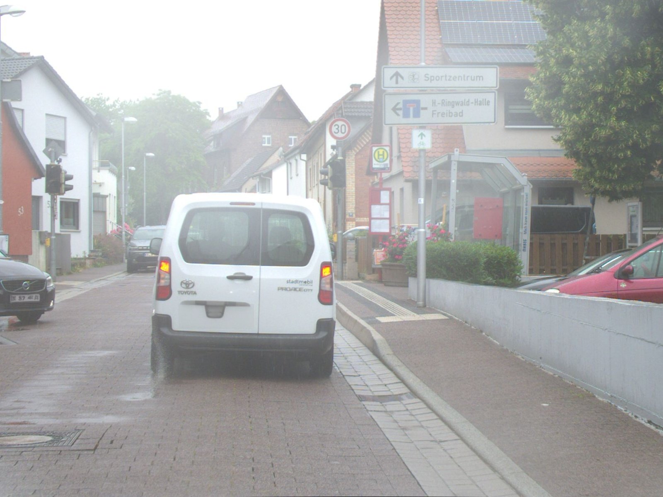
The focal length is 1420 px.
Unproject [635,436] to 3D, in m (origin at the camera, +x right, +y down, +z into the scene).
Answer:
(2.05, 1.26, 9.56)

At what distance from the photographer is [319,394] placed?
41.7 ft

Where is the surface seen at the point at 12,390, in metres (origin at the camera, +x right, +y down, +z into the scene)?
(-2.81, 1.25, 12.56)

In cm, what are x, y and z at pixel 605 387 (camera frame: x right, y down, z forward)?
(219, 110, 1132)

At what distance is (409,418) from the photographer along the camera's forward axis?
11.2 meters

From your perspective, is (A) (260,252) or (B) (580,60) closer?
(A) (260,252)

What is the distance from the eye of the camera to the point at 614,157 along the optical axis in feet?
82.1

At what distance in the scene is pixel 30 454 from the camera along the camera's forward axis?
9158 millimetres

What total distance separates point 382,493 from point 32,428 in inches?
129

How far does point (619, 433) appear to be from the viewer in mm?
9708

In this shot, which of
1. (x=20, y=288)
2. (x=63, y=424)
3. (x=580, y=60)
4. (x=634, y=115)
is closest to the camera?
(x=63, y=424)

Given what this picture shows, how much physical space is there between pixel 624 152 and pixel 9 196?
20182 mm

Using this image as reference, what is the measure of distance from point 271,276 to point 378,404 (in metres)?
1.82

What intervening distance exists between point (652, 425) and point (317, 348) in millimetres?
3934

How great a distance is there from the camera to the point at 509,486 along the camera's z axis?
8202 mm

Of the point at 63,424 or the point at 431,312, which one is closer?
the point at 63,424

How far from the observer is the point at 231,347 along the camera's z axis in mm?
12960

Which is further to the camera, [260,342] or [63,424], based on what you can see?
[260,342]

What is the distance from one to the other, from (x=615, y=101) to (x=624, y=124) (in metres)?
0.60

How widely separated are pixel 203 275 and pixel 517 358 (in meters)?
3.43

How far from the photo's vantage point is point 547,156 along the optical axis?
121ft

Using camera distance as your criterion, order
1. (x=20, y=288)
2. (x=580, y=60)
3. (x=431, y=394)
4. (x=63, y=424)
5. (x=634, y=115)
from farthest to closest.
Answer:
1. (x=580, y=60)
2. (x=634, y=115)
3. (x=20, y=288)
4. (x=431, y=394)
5. (x=63, y=424)

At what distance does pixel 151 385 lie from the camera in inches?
504
